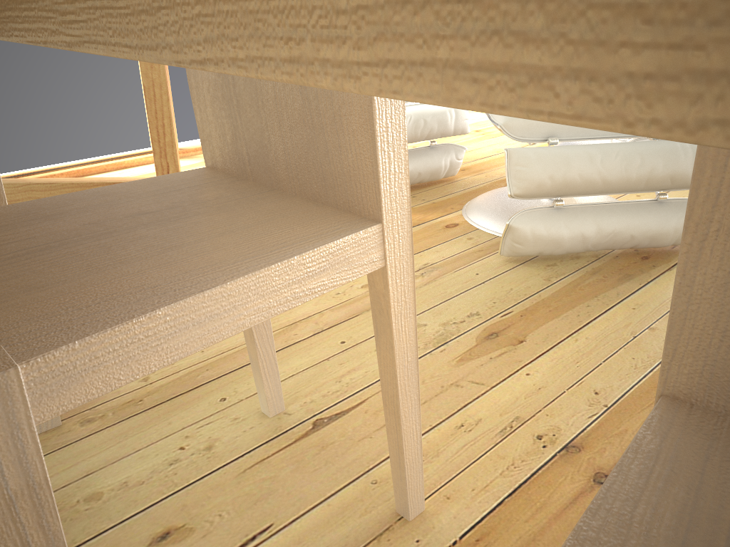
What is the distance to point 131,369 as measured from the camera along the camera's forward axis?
1.55 ft

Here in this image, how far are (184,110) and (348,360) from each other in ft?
6.44

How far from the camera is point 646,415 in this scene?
1048mm

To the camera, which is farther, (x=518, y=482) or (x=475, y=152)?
(x=475, y=152)

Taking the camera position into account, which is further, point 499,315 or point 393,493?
point 499,315

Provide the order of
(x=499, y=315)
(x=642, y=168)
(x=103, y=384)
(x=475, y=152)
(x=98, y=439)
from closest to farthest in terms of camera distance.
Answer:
(x=103, y=384), (x=98, y=439), (x=499, y=315), (x=642, y=168), (x=475, y=152)

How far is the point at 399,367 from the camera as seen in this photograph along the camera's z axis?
74cm

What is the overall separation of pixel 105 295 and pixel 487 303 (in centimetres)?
106

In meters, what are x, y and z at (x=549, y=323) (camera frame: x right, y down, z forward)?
(0.39, 0.15, 1.35)

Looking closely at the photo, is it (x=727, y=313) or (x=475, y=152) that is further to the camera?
(x=475, y=152)

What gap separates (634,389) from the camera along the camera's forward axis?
44.0 inches

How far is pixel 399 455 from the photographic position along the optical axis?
80 cm

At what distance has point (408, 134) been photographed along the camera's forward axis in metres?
2.13

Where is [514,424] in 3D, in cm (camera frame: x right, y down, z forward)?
(24, 28, 103)

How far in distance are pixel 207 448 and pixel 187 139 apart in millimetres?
2120

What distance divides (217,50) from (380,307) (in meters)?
0.50

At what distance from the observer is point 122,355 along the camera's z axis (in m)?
0.46

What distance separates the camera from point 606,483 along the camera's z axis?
299 millimetres

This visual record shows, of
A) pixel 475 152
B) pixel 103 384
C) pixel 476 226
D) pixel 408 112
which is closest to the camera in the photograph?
pixel 103 384

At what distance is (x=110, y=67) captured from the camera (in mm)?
2014

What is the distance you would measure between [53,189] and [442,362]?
1598 mm

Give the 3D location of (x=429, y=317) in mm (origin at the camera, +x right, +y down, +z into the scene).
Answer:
(141, 137, 1383)
